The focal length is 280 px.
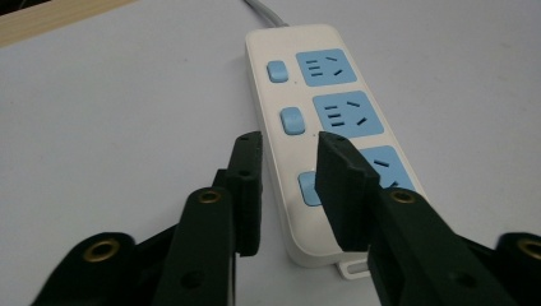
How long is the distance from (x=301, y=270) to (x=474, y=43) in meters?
0.252

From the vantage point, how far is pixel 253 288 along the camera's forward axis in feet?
0.450

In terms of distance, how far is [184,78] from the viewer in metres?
0.216

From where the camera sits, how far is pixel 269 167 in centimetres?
15.7

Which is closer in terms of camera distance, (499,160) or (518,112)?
(499,160)

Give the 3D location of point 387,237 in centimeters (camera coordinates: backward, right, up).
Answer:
(-6.8, 2.9, -2.1)

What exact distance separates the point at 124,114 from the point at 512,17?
0.366 metres

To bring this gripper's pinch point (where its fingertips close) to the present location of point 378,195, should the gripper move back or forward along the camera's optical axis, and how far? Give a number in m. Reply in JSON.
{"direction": "back", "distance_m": 0.036}

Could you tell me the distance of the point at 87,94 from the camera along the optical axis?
0.671 ft

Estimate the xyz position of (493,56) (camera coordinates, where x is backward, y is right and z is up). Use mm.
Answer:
(-238, 193, 84)

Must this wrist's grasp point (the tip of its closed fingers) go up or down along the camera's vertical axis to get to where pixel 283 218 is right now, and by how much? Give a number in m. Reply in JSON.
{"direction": "down", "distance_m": 0.030}

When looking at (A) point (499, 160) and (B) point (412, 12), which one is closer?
(A) point (499, 160)

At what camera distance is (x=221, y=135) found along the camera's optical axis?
7.38 inches

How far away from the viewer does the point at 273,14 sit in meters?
0.253

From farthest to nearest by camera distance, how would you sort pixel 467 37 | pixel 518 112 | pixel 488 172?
pixel 467 37 > pixel 518 112 > pixel 488 172

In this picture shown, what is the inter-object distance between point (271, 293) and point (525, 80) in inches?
10.12

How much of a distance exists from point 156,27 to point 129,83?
0.237ft

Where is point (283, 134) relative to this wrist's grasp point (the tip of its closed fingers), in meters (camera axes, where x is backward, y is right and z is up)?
(-0.041, -0.003, 0.012)

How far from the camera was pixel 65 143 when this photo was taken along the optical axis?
0.181 meters

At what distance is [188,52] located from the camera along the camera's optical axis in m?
0.232

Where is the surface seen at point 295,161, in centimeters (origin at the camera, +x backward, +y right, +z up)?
(-14.4, 1.3, -0.4)

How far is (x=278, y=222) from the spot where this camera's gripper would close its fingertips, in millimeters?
58

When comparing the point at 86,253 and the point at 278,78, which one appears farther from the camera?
the point at 278,78

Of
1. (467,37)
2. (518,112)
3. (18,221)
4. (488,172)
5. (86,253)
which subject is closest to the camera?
(86,253)

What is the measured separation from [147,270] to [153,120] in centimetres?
14.6

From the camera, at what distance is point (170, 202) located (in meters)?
0.161

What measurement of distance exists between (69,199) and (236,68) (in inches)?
5.73
